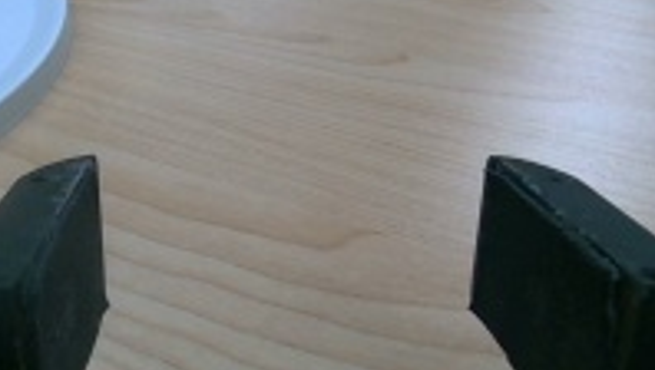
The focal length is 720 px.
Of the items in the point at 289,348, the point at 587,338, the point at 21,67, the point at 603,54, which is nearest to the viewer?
the point at 587,338

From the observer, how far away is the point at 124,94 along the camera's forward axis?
10.01 inches

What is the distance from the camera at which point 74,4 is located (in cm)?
29.9

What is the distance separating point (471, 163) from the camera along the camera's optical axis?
0.238 meters

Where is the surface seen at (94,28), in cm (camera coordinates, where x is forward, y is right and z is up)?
(28.6, -9.6, 6.4)

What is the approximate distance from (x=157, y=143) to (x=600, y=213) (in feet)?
0.559

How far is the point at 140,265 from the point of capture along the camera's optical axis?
0.639 ft

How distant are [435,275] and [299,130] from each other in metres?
0.073

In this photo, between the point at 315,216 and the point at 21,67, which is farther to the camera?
the point at 21,67

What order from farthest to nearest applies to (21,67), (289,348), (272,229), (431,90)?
(431,90)
(21,67)
(272,229)
(289,348)

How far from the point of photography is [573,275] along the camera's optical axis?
0.086 metres

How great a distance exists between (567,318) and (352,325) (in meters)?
0.103

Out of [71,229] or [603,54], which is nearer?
[71,229]

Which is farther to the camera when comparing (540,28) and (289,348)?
(540,28)

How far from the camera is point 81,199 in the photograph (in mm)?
92

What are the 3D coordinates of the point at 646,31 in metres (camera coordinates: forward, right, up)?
(0.308, 0.129, 0.063)

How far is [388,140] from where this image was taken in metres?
0.244

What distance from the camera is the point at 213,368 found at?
173 millimetres

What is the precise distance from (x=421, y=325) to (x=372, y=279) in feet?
0.062

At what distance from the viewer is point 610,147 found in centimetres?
24.9

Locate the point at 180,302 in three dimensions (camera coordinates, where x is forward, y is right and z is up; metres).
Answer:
(0.187, -0.039, -0.031)

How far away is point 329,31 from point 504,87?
73 mm

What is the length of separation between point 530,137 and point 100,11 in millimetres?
180
